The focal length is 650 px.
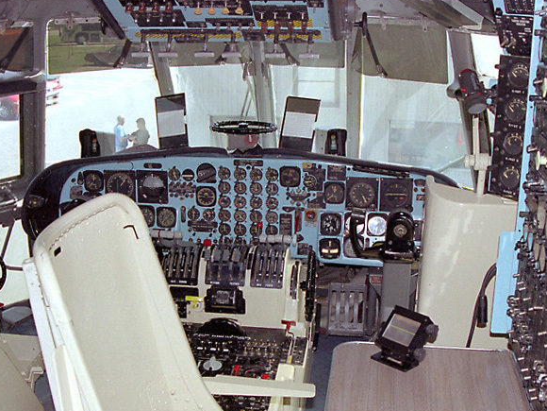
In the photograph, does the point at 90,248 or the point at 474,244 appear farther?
the point at 474,244

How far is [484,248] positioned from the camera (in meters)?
2.74

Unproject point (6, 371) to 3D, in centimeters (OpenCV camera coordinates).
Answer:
(-135, 84, 330)

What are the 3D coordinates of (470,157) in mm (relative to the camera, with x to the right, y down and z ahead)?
(804, -197, 2642)

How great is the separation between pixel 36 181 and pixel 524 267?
159 inches

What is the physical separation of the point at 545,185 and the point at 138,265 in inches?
51.6

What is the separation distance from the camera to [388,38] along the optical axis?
5.30m

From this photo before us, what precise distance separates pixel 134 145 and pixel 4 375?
3.11 meters

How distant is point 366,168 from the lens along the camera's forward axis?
16.1 feet

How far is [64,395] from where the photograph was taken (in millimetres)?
1532

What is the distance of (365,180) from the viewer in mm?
4966

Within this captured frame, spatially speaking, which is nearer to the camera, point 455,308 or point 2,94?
point 455,308

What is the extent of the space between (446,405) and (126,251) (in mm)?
1122

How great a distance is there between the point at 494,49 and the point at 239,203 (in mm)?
2464

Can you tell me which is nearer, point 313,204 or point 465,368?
point 465,368

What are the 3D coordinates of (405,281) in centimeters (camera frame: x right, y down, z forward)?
(97, 55, 477)

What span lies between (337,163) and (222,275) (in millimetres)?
1271

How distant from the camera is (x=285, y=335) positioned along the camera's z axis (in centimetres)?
418

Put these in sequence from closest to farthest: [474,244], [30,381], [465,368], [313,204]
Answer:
1. [465,368]
2. [474,244]
3. [30,381]
4. [313,204]

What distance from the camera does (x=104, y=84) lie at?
6796mm

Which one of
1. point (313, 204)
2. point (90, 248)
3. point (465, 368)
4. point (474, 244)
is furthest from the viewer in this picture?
point (313, 204)

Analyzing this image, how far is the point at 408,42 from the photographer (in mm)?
5322

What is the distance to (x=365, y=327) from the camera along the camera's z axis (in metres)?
5.12
